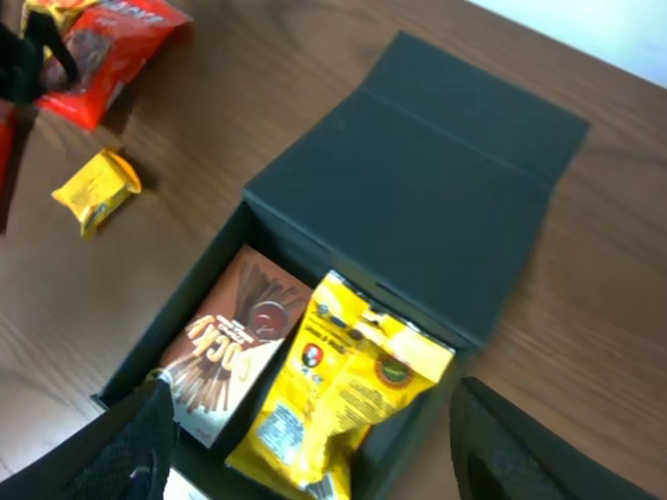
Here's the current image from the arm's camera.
- if the hand moves 6.3 in straight ahead, does it still fall short of the yellow pack at (104, 182)
Format: JSON
- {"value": true}
- Sideways move to line up with the yellow pack at (104, 182), please. Answer in inches. Format: JSON Positive means right.
- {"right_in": -7.4}
